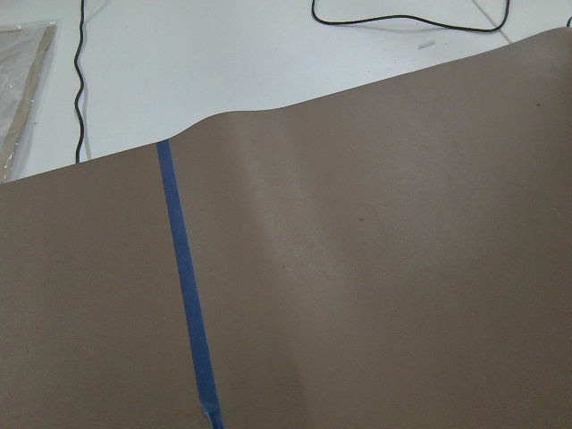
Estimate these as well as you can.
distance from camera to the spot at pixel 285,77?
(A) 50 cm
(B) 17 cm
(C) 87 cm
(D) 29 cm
(A) 50 cm

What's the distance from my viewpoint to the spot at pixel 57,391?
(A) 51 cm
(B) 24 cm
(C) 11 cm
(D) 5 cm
(B) 24 cm

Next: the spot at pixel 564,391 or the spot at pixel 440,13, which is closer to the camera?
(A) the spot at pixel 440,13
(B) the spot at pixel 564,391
(B) the spot at pixel 564,391

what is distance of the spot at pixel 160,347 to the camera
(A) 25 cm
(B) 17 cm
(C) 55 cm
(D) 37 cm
(A) 25 cm

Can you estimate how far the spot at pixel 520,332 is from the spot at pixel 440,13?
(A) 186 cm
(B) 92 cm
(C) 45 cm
(C) 45 cm

